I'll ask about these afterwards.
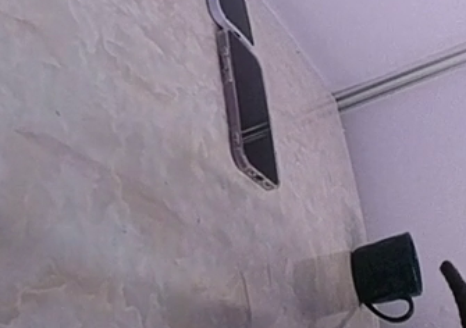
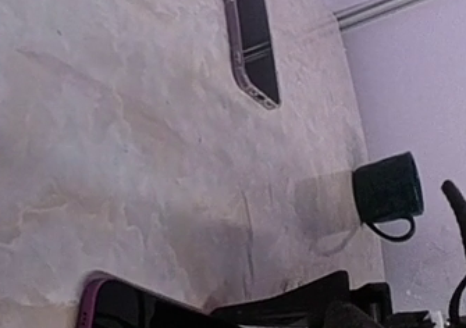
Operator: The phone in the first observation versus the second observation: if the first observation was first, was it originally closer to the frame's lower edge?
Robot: Yes.
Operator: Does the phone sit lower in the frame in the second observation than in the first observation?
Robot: No.
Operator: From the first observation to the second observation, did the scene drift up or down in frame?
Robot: Up.
